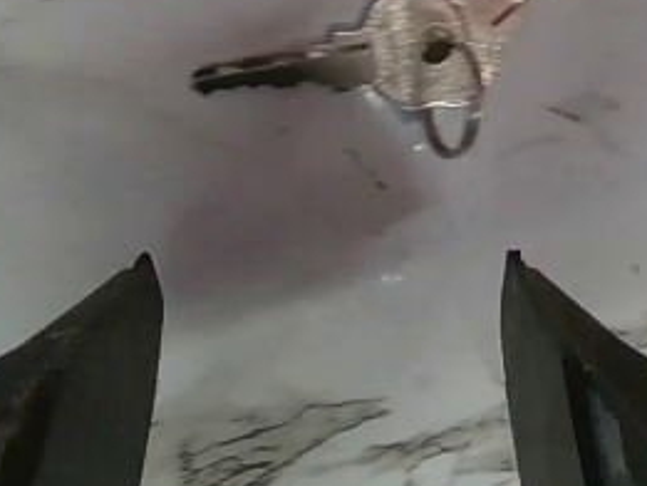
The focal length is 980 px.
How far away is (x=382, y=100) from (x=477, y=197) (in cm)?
2.7

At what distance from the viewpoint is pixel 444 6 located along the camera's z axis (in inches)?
6.16

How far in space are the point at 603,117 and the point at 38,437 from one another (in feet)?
0.381

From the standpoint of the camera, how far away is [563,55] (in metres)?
0.165

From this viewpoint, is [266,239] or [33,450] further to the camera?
[266,239]

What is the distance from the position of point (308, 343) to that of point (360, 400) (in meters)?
0.017

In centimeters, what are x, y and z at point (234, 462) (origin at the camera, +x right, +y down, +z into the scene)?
(-1.6, 4.0, 18.4)

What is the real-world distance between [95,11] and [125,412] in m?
0.058

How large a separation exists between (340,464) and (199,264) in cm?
5.2

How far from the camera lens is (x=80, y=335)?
11.7 centimetres

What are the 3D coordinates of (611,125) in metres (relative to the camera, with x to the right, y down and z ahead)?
(0.052, -0.021, 0.174)

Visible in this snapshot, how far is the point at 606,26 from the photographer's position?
0.542ft

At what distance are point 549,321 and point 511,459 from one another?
0.293 feet

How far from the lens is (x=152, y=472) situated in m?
0.181

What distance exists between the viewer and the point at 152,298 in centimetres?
14.7

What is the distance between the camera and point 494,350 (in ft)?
0.619

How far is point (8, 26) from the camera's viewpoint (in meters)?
0.142

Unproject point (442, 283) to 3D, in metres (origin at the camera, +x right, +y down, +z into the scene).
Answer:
(0.022, 0.007, 0.179)

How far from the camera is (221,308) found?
17.0 centimetres
